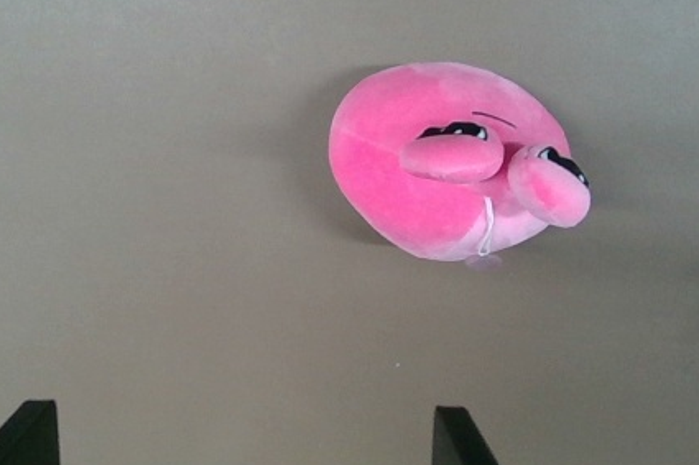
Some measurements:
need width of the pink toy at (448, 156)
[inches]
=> 6.6 inches, roughly.
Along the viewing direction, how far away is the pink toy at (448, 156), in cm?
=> It's about 38.4 centimeters away.
